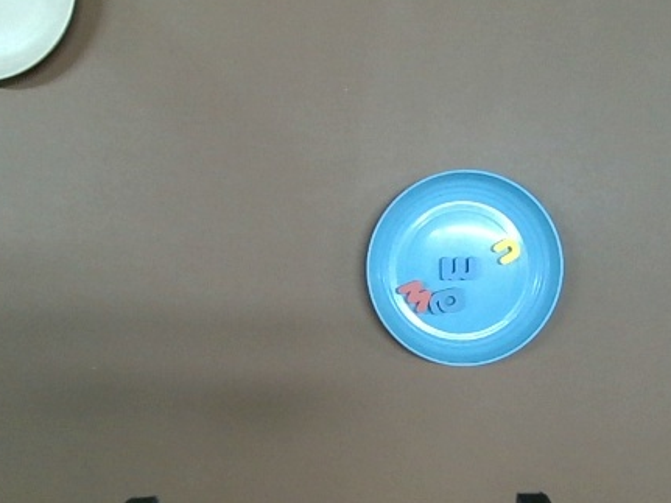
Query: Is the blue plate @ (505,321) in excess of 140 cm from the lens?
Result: No.
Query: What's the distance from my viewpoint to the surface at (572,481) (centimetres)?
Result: 61.1 cm.
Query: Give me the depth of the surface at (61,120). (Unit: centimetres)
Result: 65.1 cm.
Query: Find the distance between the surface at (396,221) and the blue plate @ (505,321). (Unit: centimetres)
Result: 15.2 cm.
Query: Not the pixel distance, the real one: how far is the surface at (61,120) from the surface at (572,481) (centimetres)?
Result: 65.7 cm.
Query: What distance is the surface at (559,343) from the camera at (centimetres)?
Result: 61.0 cm.
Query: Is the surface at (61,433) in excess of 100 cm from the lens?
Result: No.
